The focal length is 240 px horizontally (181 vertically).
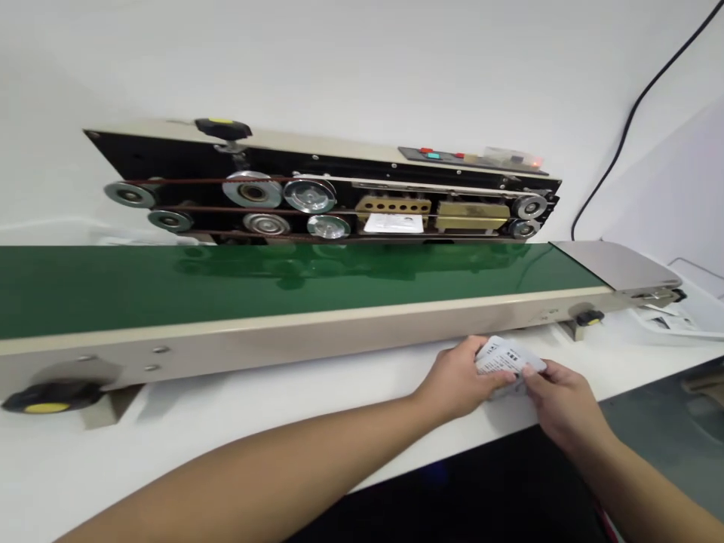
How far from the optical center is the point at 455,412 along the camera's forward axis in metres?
0.218

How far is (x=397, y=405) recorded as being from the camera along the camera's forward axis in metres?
0.233

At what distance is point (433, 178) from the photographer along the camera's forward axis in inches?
12.64

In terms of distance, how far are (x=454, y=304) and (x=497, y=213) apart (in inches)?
7.79

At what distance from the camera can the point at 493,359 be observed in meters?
0.252

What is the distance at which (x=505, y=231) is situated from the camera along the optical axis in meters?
0.356

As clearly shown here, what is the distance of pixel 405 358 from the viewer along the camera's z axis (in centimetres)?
32.1

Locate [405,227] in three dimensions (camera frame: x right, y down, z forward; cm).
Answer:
(4.8, -6.6, 27.8)

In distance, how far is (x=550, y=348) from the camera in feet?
1.022

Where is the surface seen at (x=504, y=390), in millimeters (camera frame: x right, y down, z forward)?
(165, 193, 252)

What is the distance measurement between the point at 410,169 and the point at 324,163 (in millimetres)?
114

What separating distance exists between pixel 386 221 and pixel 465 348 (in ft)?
0.704

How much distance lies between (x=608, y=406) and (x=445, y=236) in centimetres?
130.2

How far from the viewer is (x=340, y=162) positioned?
1.156 feet

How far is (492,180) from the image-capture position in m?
0.313

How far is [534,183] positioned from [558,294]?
0.244 m

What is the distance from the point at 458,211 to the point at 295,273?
0.266 m

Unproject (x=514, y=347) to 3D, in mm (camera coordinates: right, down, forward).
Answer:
(177, 123, 247)
